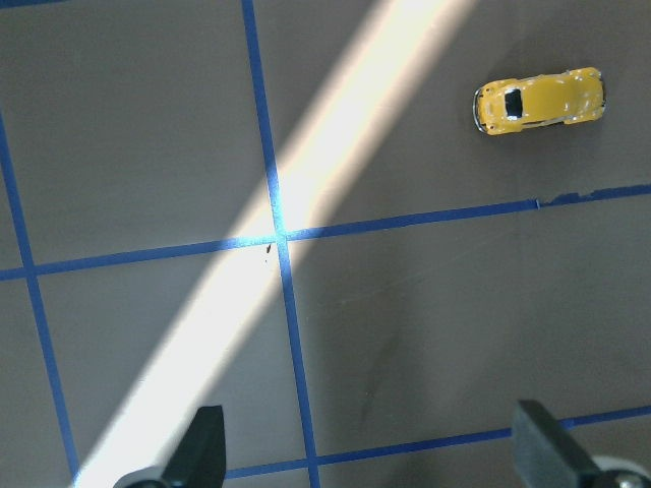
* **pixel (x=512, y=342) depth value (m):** 0.486
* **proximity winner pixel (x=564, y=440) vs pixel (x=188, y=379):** pixel (x=564, y=440)
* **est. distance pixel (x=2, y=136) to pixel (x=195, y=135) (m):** 0.176
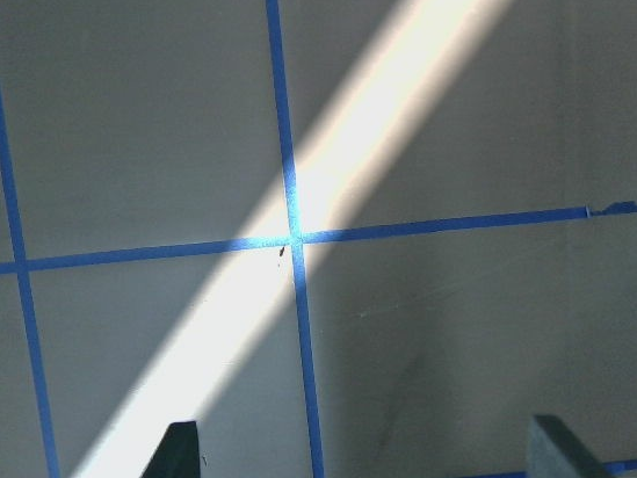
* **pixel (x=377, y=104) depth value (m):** 0.454
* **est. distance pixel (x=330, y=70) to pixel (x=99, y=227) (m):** 0.241
